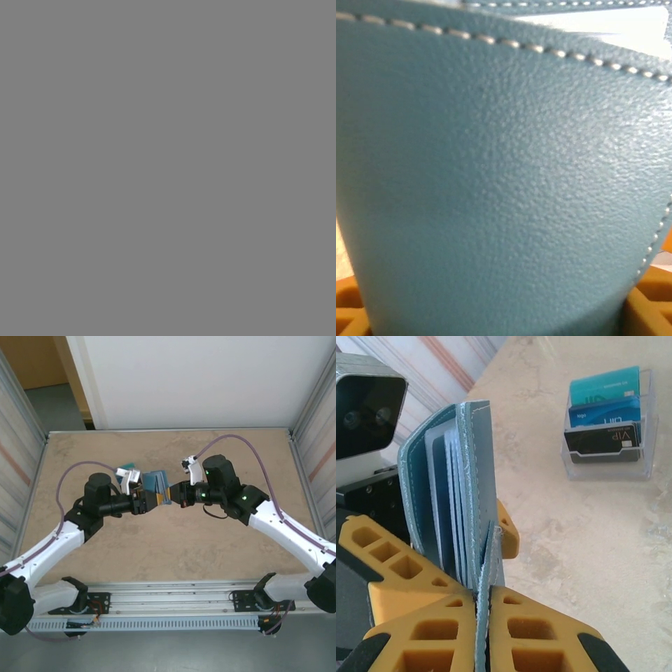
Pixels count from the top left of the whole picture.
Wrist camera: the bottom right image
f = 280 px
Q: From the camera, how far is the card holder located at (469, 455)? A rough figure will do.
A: Roughly 0.08 m
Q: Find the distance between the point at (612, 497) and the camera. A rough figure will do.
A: Roughly 0.37 m
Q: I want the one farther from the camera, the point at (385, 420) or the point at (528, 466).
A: The point at (528, 466)
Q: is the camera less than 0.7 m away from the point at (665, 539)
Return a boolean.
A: True
